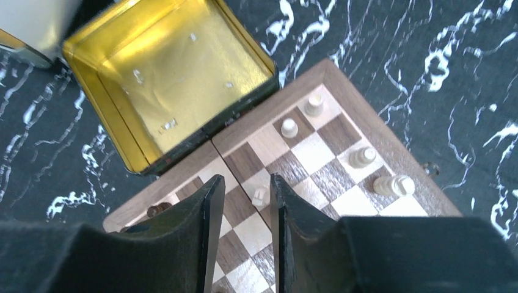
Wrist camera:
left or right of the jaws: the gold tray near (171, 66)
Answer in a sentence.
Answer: Relative to the end effector, the gold tray near (171, 66) falls on the left.
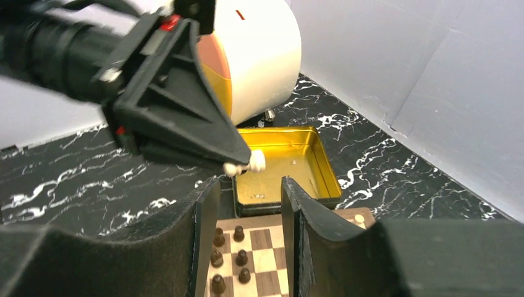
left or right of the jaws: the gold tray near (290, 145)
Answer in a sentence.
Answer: Relative to the end effector, the gold tray near (290, 145) falls on the right.
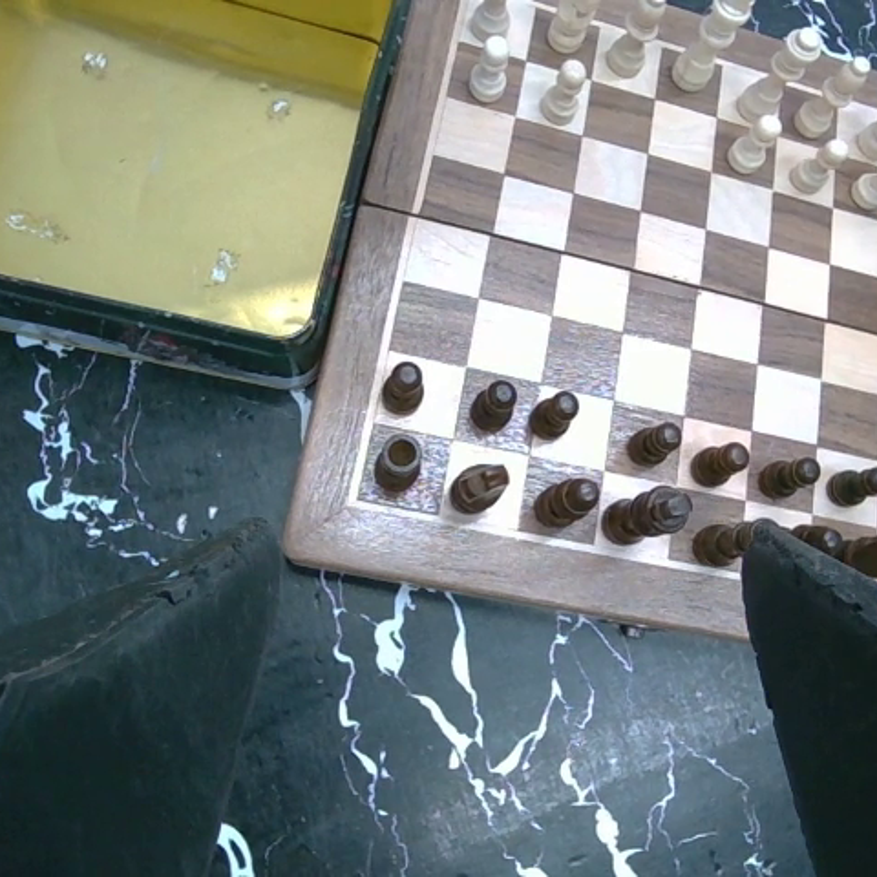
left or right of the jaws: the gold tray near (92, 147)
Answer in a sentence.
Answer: Relative to the end effector, the gold tray near (92, 147) falls on the left.
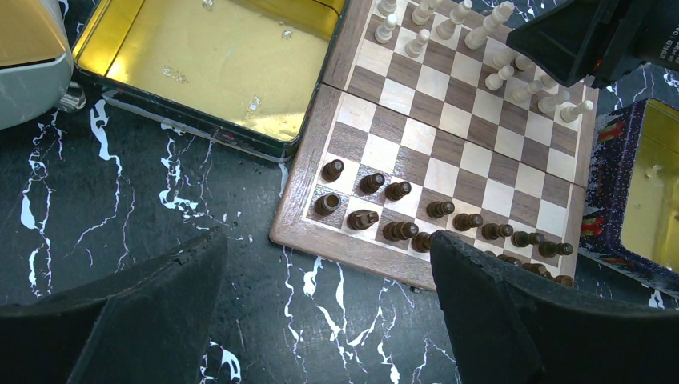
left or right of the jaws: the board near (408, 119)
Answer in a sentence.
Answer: Relative to the end effector, the board near (408, 119) falls on the right.
